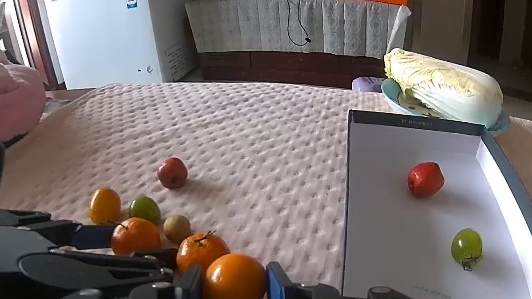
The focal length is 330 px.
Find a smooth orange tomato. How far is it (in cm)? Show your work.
Pixel: (203, 249)
Opposite edges: (178, 269), (218, 236)
Span in pixels = sqrt((218 - 178)^2 + (269 - 236)^2) = 52 px
Physical span ≈ 3.8 cm
Depth = focal length * physical span / span in pixels = 330 * 3.8 / 52 = 24.1 cm
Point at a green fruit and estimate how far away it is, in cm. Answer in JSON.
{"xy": [467, 246], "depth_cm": 20.1}
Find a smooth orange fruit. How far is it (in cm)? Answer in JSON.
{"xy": [235, 281], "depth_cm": 13.1}
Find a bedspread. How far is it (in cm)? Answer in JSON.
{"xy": [262, 150], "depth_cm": 38.5}
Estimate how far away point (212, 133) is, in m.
0.432
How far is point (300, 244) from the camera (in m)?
0.264
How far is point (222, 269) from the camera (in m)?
0.134
